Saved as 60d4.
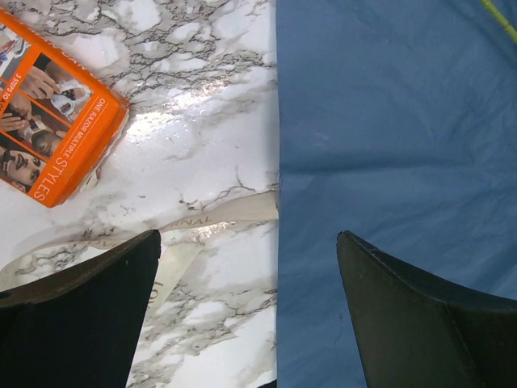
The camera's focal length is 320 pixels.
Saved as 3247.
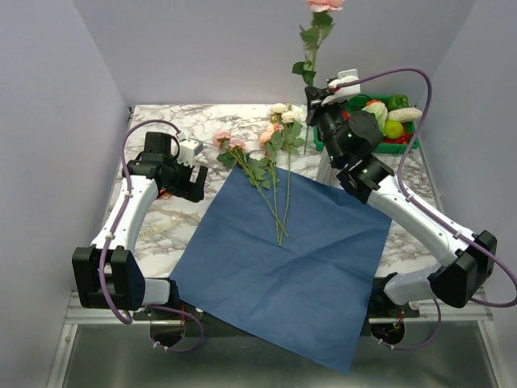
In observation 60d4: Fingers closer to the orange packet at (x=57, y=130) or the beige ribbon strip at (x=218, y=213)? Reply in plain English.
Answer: The beige ribbon strip is the nearer one.
